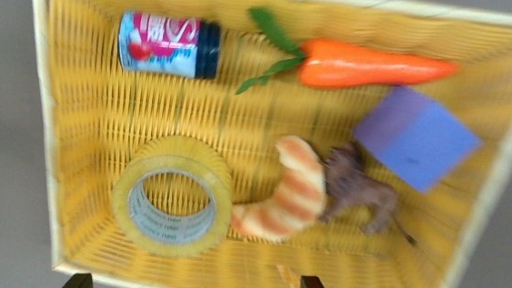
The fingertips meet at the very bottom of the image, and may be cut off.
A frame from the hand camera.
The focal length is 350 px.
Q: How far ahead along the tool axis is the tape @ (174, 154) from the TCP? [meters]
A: about 0.147 m
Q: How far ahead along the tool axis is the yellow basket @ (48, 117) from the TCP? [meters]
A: about 0.134 m
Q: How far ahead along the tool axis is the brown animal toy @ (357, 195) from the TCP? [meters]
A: about 0.169 m
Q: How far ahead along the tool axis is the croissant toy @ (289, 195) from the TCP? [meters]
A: about 0.176 m
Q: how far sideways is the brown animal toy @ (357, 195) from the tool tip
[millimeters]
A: right: 140 mm
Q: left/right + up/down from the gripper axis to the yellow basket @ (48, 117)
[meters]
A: left: 0.131 m, then up: 0.076 m
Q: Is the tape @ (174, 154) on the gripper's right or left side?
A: left
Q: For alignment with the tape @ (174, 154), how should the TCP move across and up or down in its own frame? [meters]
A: left: 0.030 m, then up: 0.044 m
